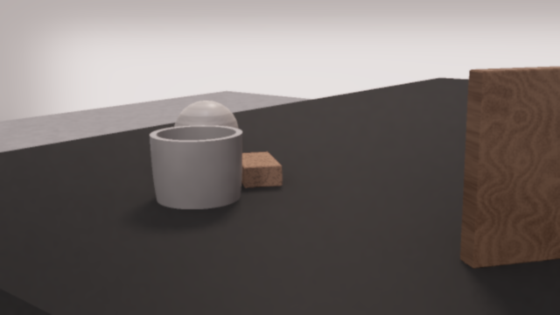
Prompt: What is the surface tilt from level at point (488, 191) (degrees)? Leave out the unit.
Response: 90

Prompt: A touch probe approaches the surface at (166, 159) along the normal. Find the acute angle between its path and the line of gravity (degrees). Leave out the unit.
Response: 89

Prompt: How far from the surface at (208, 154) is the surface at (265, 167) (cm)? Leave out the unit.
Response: 7.3

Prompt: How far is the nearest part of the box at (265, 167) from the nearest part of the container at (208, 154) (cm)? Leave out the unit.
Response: 0.9

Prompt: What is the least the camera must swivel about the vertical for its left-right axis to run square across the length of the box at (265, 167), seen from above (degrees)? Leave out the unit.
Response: 12

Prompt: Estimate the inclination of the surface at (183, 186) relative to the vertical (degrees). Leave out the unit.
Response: 4

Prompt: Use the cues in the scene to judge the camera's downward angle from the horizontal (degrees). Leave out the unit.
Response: 12

